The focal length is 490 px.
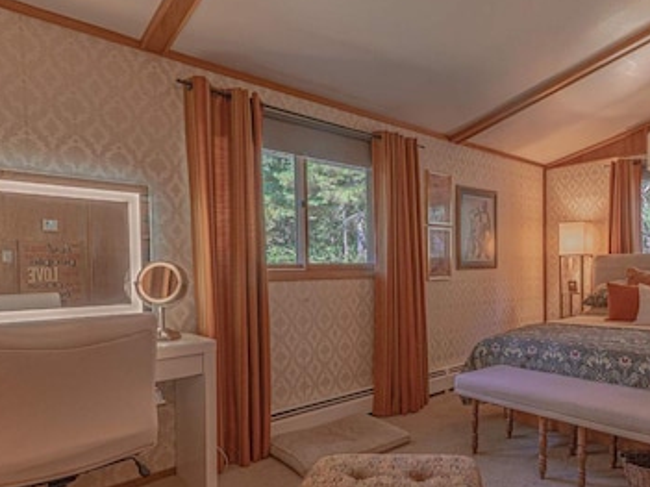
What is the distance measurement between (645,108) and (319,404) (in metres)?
3.73

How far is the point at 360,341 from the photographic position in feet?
12.1

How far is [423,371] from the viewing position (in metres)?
3.78

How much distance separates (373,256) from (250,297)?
1125mm

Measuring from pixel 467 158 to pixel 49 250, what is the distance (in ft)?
10.7

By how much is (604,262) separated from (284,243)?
3.06 metres

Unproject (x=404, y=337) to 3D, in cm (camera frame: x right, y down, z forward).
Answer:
(63, 73, 368)

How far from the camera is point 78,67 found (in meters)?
2.74

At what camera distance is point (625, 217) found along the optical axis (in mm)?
4275

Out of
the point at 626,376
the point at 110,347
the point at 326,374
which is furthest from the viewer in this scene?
the point at 326,374

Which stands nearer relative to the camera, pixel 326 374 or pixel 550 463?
pixel 550 463

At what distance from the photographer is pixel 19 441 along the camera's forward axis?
1808mm

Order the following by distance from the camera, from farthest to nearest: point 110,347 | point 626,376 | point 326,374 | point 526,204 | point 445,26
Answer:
1. point 526,204
2. point 326,374
3. point 445,26
4. point 626,376
5. point 110,347

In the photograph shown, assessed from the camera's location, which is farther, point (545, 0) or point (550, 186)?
point (550, 186)

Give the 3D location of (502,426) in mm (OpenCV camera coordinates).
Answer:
(1235, 1279, 3142)

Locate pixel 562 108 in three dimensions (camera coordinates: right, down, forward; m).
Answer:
(1.99, -1.14, 3.85)

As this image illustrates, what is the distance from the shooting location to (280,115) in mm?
3322

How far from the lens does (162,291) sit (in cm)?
276

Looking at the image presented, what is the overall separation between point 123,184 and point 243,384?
1232 millimetres

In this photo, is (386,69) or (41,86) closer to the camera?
(41,86)

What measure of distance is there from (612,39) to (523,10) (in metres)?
0.84

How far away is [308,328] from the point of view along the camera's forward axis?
3449 mm

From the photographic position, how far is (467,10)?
263cm
